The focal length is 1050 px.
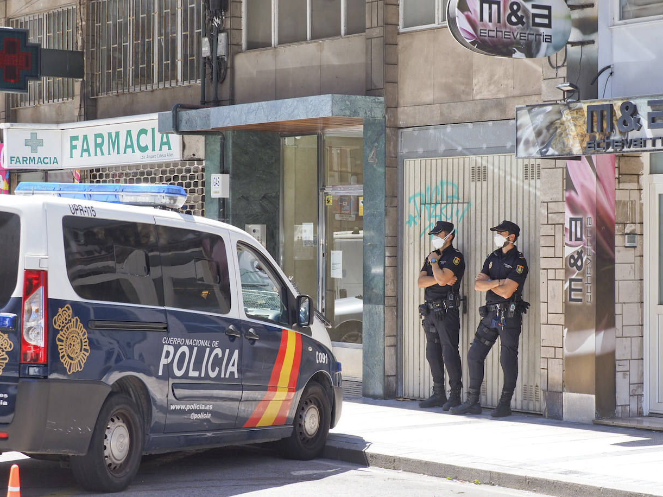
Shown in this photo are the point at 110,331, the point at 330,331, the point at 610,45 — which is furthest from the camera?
the point at 330,331

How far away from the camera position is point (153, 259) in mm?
7556

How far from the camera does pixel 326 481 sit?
8164mm

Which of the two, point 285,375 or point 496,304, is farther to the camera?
point 496,304

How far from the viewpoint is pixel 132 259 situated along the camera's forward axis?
7365 millimetres

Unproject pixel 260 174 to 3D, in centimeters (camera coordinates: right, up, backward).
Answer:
(-99, 104, -1478)

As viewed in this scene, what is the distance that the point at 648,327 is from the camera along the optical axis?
1080 centimetres

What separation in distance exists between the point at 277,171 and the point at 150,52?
3202 mm

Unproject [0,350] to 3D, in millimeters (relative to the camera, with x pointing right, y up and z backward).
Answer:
(-2075, -639, -6590)

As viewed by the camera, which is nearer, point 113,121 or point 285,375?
point 285,375

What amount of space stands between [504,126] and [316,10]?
358cm

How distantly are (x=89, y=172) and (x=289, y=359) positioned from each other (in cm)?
951

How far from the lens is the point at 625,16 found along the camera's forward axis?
10543 mm

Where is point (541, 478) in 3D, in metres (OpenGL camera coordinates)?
(1.57, -1.72, -7.84)

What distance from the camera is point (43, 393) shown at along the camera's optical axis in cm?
660

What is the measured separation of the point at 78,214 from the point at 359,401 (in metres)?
6.08

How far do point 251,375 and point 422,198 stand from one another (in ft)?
15.3

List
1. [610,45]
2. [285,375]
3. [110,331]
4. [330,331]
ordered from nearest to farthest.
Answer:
[110,331] < [285,375] < [610,45] < [330,331]

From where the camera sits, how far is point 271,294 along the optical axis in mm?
8713

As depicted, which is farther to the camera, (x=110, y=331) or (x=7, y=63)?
(x=7, y=63)

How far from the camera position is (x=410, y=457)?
28.6ft

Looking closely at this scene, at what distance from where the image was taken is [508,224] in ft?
35.8

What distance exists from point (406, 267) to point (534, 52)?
10.9 feet
